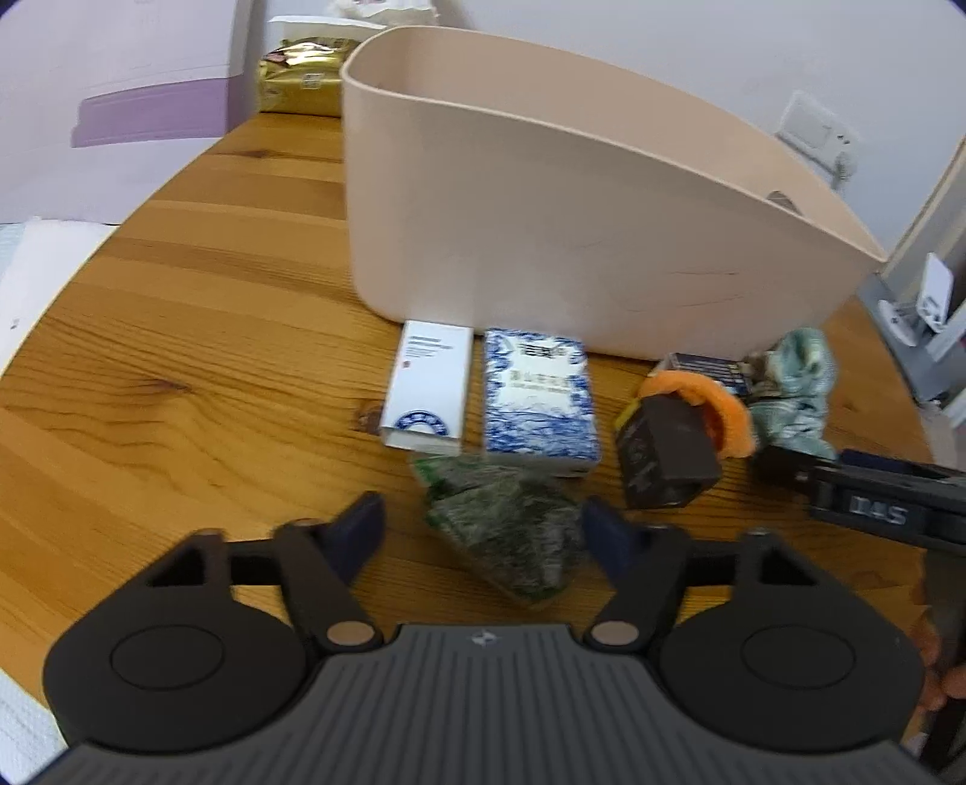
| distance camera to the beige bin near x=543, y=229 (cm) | 15.9 |
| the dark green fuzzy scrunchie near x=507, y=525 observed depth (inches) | 5.6 |
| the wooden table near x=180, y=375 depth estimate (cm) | 17.9 |
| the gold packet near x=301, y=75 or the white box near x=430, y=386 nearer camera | white box |
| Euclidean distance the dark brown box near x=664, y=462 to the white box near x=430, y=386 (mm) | 100 |
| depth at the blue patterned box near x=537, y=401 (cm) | 18.3 |
